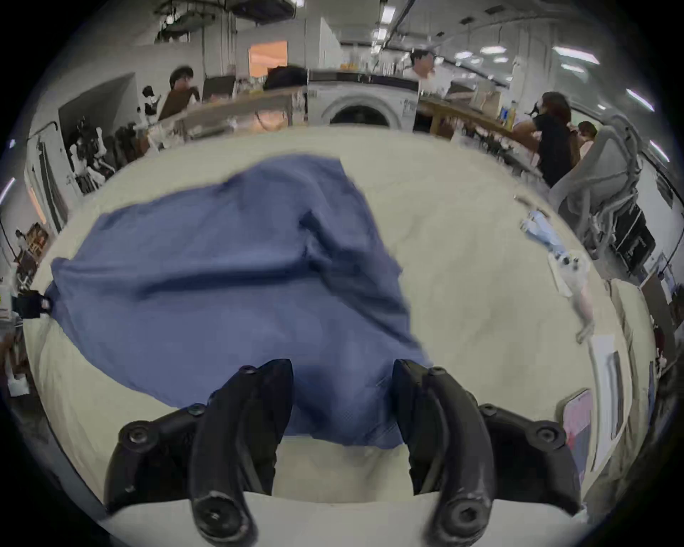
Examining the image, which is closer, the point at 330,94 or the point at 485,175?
the point at 485,175

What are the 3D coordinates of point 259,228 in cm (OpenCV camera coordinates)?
(-8.3, -4.5, 19.0)

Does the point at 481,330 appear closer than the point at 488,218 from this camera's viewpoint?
Yes

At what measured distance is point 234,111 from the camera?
74.6cm

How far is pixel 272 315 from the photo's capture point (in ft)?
0.478

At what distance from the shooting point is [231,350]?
0.417ft

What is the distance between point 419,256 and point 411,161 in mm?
312

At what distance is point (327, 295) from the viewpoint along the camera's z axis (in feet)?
0.510

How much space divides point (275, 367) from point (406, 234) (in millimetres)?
192

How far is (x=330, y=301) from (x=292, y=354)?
0.048m

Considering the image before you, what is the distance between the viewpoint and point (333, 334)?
0.130m

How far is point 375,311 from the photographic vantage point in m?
0.143

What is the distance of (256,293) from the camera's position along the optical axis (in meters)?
0.156

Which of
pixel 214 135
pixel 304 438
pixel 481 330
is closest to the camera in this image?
pixel 304 438

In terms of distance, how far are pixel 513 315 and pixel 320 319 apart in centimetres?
19.3

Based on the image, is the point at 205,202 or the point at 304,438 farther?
the point at 205,202

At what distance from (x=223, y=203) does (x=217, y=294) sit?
138 mm

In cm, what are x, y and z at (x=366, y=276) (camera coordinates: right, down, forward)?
(1.9, 0.2, 15.4)

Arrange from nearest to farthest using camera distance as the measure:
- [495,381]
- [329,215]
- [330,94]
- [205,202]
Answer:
[495,381] → [329,215] → [205,202] → [330,94]

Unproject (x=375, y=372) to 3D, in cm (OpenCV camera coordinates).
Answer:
(2.1, 6.1, 11.4)

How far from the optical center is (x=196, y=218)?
0.703 ft

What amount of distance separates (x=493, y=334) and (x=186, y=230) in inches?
13.94

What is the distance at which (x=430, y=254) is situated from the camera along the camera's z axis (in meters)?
0.203
